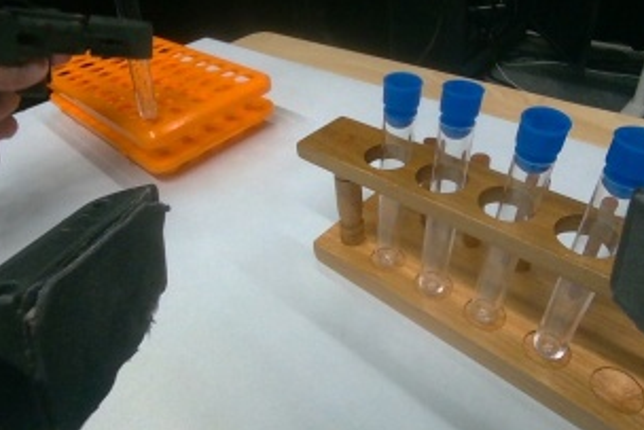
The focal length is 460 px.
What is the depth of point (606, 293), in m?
0.15
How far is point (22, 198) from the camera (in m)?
0.37
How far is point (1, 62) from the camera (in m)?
0.27
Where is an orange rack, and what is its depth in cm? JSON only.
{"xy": [210, 90], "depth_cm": 39.2}
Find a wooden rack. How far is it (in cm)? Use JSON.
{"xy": [617, 388], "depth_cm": 18.8}
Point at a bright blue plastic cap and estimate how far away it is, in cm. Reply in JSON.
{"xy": [460, 92], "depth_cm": 18.0}
